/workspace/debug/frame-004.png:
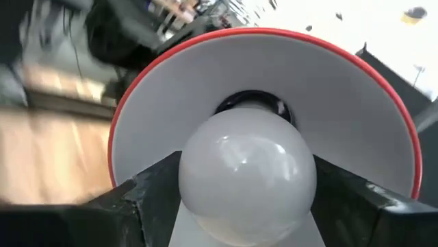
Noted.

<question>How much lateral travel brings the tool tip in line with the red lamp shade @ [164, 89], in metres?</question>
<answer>Left by 0.039 metres</answer>
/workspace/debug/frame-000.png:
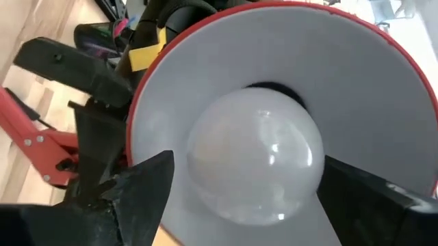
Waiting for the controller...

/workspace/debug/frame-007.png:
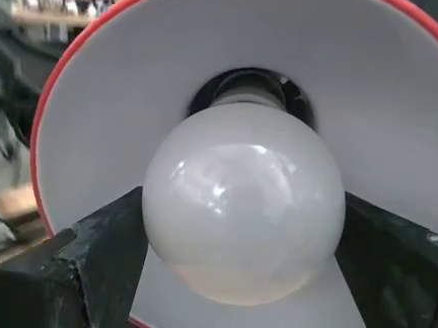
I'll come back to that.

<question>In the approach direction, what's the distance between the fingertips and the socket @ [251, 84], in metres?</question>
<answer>0.020 metres</answer>
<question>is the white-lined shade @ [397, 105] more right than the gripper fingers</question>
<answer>Yes</answer>
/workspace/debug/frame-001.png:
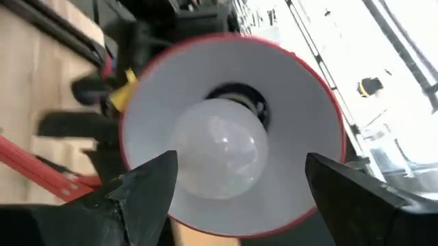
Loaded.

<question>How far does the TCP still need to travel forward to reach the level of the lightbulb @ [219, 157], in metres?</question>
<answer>0.009 metres</answer>
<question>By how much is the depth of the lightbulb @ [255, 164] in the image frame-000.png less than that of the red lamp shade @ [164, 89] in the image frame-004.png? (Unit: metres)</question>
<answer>0.023 metres</answer>
